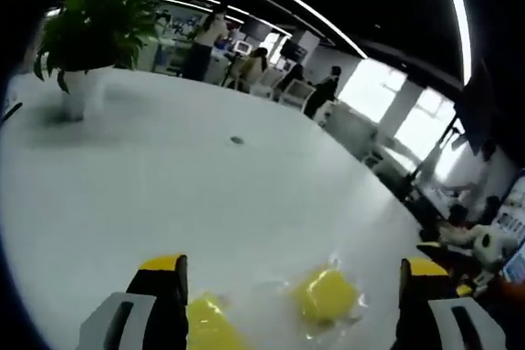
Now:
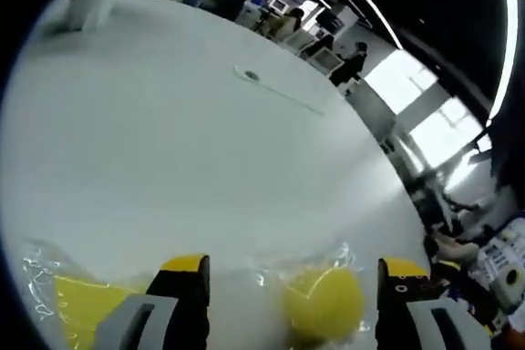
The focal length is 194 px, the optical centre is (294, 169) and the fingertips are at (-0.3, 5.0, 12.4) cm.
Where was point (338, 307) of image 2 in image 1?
[338, 293]
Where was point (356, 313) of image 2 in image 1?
[355, 295]
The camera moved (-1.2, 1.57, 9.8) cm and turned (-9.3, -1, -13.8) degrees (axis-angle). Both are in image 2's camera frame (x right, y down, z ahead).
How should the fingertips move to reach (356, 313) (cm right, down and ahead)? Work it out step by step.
In image 1: (355, 295)
Lens distortion: large, but it has little effect on this depth
With the camera's turn undone = (355, 295) rotated by (9.3, 1, 13.8) degrees = (327, 265)
Disparity in y = 265 - 313 = -48 px
Pixels from centre = 265 - 169 = 96 px
Depth = (focal length * move down - pixels from centre * move ahead) / disparity = (194 * 1.57 - 96 * 9.8) / (-48) = (304.58 - 940.8) / (-48) = -636.22 / (-48) = 13.3 cm
Right of the camera ≈ 5.6 cm
Down from the camera ≈ 13.2 cm
Offset = (right, down, depth) - fingertips = (5.6, 13.2, 13.3) - (-0.3, 5.0, 12.4) = (5.9, 8.2, 0.9) cm
Between the fingers? no
